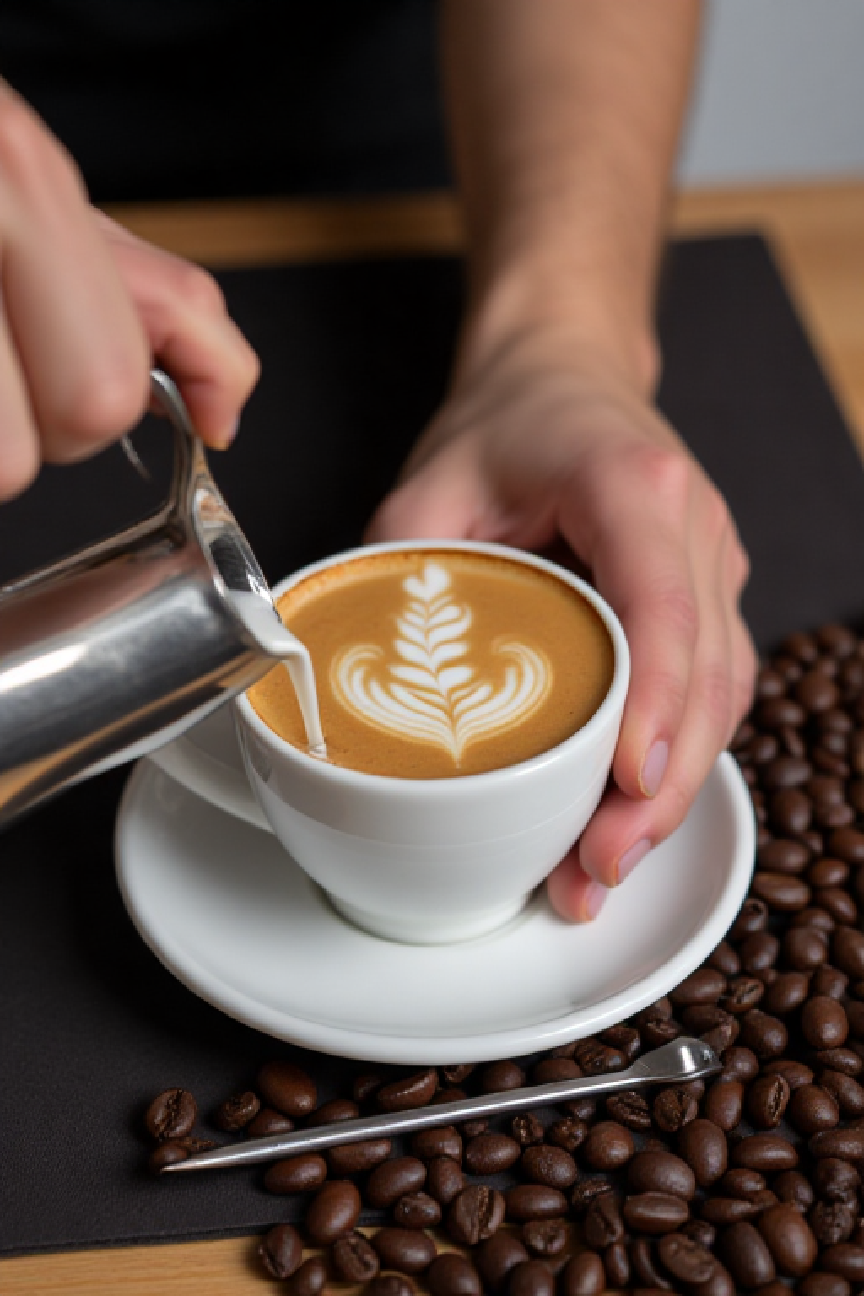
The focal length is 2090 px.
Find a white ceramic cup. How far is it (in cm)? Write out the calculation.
Pixel: (436, 820)
Endpoints: (294, 858), (615, 746)
Size in the image = sqrt((615 - 294)^2 + (858 - 746)^2) = 340 px
Physical size: about 8.0 cm
Depth = focal length * physical size / size in the image = 2090 * 8.0 / 340 = 49.2 cm
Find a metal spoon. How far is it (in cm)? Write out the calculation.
Pixel: (449, 1112)
Endpoints: (166, 1168), (712, 1057)
Size in the image = sqrt((712 - 166)^2 + (1168 - 1057)^2) = 557 px
Physical size: about 13.1 cm
Depth = focal length * physical size / size in the image = 2090 * 13.1 / 557 = 49.2 cm
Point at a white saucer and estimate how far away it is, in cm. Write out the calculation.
Pixel: (415, 988)
Endpoints: (137, 927), (714, 942)
Size in the image = sqrt((714 - 137)^2 + (942 - 927)^2) = 577 px
Physical size: about 14.5 cm
Depth = focal length * physical size / size in the image = 2090 * 14.5 / 577 = 52.5 cm
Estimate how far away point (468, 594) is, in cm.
54.2
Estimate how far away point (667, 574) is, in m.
0.550
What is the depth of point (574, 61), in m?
0.753
